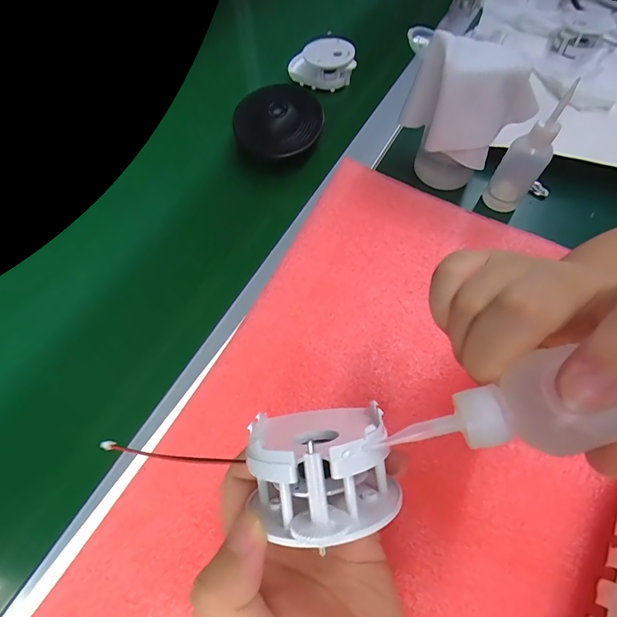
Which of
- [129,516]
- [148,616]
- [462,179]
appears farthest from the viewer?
[462,179]

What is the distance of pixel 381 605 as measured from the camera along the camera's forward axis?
0.157m

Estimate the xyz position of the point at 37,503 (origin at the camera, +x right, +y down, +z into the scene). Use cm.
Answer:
(-62.9, 45.3, 85.4)

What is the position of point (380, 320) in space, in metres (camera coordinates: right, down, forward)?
(0.058, 0.009, 0.297)

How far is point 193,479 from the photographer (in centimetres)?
23.6

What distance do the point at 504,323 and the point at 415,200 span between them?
26.1 cm

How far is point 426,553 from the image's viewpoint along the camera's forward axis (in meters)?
0.221

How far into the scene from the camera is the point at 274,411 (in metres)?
0.262

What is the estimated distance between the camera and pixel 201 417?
258 millimetres

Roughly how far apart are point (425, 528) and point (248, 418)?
132 mm

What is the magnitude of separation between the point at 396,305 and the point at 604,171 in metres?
0.257

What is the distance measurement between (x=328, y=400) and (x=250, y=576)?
151mm

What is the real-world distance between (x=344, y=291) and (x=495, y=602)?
22.1 centimetres

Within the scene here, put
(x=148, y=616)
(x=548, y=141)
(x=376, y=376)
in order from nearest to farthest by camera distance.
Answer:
(x=148, y=616), (x=376, y=376), (x=548, y=141)

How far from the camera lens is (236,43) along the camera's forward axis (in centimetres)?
82.0

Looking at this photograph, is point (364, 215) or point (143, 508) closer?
point (143, 508)

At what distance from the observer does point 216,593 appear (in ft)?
0.380

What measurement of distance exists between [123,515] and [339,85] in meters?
0.506

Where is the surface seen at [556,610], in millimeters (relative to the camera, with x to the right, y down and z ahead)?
(140, 171, 209)

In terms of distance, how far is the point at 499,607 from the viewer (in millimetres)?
210

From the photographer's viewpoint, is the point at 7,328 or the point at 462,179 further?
the point at 7,328

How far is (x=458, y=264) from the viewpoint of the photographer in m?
0.152

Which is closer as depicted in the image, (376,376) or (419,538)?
(419,538)
